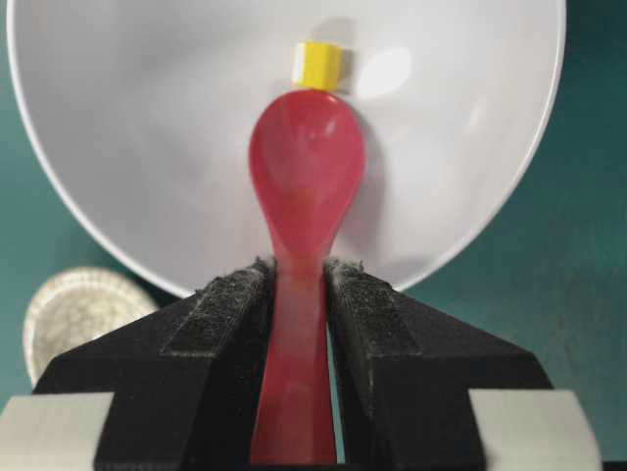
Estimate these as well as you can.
Based on this photo, what's the distance between the spoon at pixel (306, 177) and the bowl at pixel (148, 147)? Use inches. Number only. Answer: 2.2
Do you know how wide the yellow block is? Use inches. Number only. Answer: 0.7
